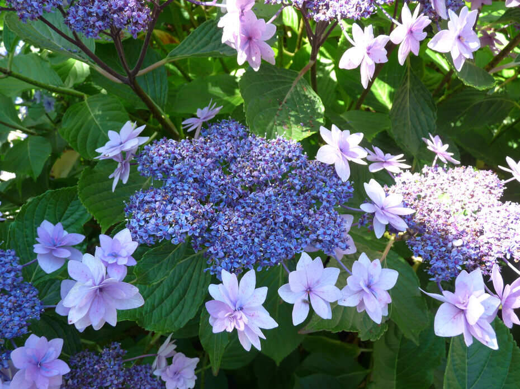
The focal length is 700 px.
Depth reading at the large green leaf at pixel 38,213?
0.542 meters

Give the depth of the blue floret cluster at pixel 237,198 relative to the camera.
0.452 meters

the pale pink sterile floret at pixel 95,295 how wide
0.046 meters

The length of the blue floret cluster at pixel 237,198 is what?
0.131 meters

